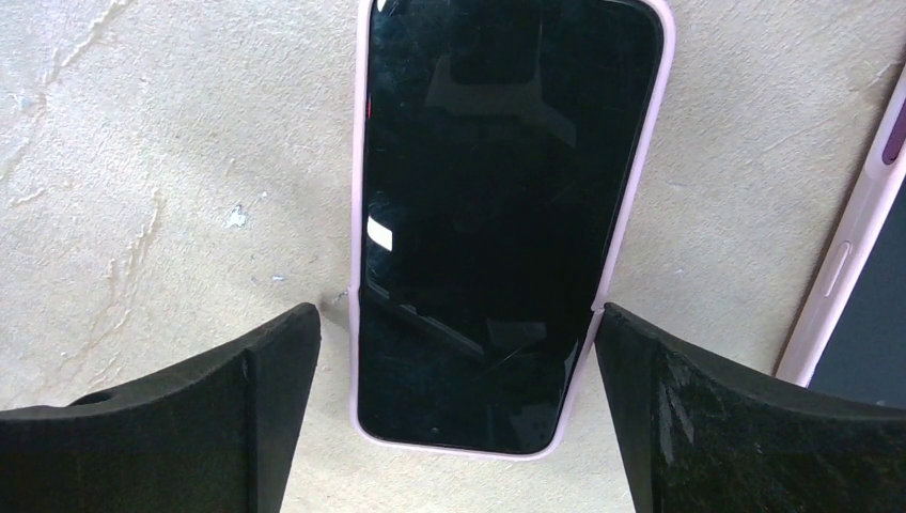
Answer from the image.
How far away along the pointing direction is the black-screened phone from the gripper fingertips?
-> 0.5 inches.
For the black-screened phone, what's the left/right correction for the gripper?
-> Right: 0.4 inches.
